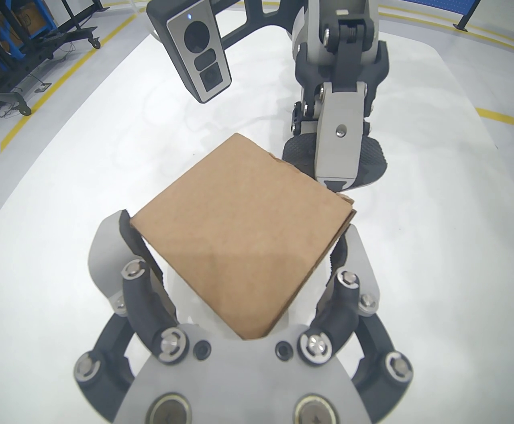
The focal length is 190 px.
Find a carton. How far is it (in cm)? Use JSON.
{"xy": [245, 240], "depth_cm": 8.9}
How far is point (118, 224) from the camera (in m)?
0.087
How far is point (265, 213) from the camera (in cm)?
9.5
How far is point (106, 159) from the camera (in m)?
0.214
